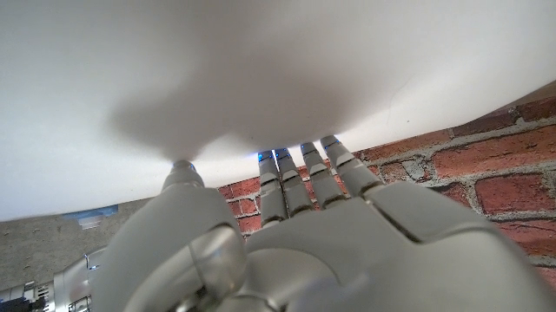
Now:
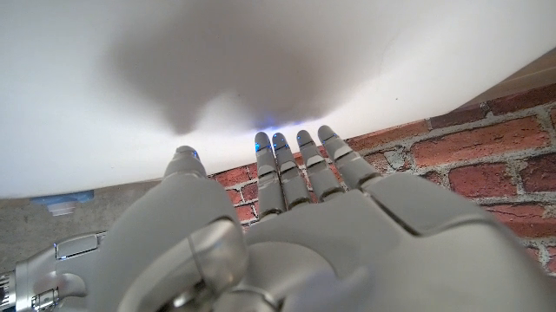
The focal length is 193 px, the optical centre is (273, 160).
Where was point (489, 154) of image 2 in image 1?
[521, 164]
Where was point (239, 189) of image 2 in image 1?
[253, 198]
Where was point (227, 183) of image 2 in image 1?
[241, 192]
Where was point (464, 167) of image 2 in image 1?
[492, 178]
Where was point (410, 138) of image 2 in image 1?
[430, 146]
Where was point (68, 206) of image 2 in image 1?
[95, 220]
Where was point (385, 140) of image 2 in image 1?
[402, 149]
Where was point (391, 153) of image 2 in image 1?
[410, 163]
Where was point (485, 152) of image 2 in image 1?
[516, 161]
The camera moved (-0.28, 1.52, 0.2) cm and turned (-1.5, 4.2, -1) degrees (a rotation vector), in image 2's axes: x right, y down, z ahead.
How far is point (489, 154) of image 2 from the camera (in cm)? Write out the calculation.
Same point in image 1: (521, 164)
Lens distortion: small
Corrected for the turn = (521, 164) rotated by (1.5, -4.2, 1) degrees = (487, 163)
Parallax in y = 163 − 154 = 9 px, too small to triangulate
Depth ≈ 36.6 cm
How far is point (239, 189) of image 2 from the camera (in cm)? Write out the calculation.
Same point in image 1: (253, 198)
Lens distortion: small
Corrected for the turn = (253, 198) rotated by (1.5, -4.2, 1) degrees = (238, 193)
Parallax in y = 193 − 189 = 4 px, too small to triangulate
Depth ≈ 78.8 cm
